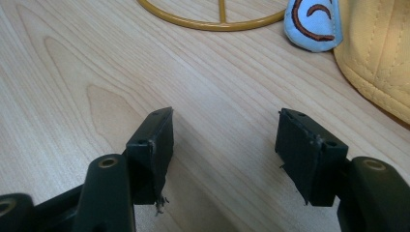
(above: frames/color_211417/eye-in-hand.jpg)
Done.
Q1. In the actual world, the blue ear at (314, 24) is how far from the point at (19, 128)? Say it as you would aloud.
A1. One hundred eighty-four millimetres

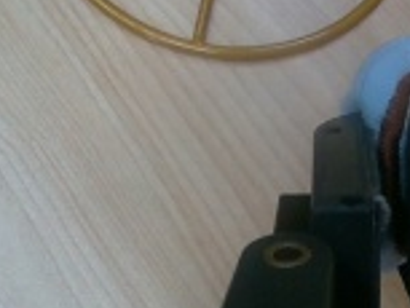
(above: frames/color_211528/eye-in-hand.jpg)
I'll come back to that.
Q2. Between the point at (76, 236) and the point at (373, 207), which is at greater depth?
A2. The point at (76, 236)

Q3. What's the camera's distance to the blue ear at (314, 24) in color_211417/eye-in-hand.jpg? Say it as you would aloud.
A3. One hundred thirty-two millimetres

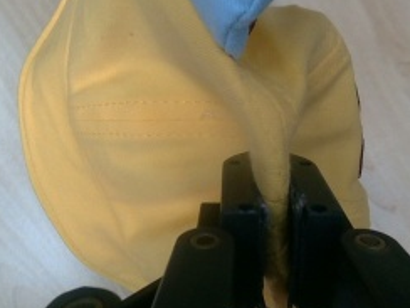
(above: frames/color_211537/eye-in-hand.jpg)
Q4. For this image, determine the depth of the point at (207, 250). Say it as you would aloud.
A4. Seventy millimetres

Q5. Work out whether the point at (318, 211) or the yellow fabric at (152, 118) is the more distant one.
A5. The yellow fabric at (152, 118)

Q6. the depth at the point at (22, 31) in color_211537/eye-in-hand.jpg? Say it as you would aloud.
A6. Two hundred fifteen millimetres

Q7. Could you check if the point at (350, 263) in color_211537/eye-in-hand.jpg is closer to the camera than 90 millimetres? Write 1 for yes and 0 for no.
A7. 1

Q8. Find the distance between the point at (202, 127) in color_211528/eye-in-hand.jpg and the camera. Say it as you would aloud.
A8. Two hundred thirty-one millimetres

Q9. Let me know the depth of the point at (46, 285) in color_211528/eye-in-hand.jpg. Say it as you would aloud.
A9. Two hundred eighteen millimetres

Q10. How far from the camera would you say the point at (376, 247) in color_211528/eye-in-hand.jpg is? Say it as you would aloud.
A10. Seventy-eight millimetres

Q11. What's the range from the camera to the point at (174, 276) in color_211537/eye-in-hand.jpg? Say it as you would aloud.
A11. Sixty-two millimetres

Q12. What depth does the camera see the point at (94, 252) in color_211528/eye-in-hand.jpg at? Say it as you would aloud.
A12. Two hundred twenty millimetres

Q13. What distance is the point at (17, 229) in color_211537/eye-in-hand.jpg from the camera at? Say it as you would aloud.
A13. Two hundred twelve millimetres

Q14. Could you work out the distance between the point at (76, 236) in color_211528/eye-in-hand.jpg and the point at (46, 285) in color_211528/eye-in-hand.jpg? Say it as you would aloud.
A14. Nineteen millimetres

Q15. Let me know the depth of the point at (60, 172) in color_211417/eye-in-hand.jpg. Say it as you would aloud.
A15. One hundred three millimetres

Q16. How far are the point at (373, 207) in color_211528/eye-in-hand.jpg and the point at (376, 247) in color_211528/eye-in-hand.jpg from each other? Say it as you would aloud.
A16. Six millimetres

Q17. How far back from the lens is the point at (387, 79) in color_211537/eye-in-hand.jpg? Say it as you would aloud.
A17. Two hundred forty-four millimetres

